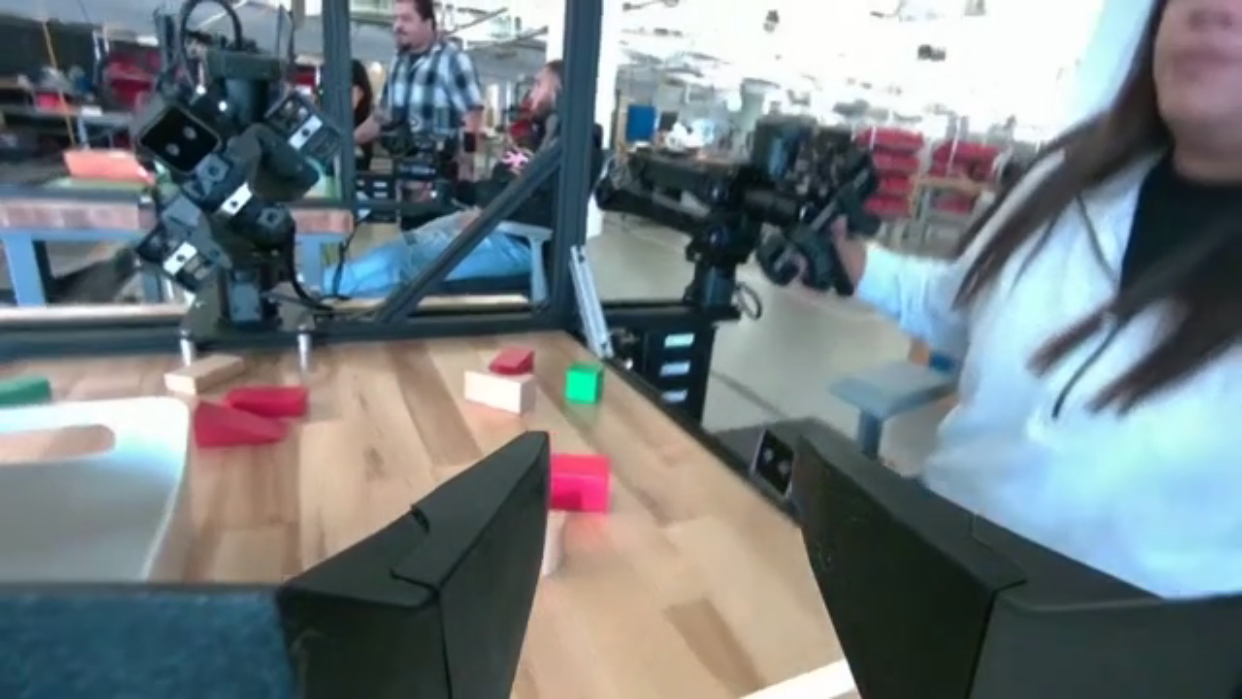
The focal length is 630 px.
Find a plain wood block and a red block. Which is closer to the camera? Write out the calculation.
Plain wood block: pixel (497, 391), depth ≈ 59.1 cm
Red block: pixel (579, 468), depth ≈ 44.6 cm
Depths: 44.6 < 59.1
Closer: red block
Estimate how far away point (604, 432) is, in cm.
56.9
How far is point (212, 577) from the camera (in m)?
0.350
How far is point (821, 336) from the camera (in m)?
3.462
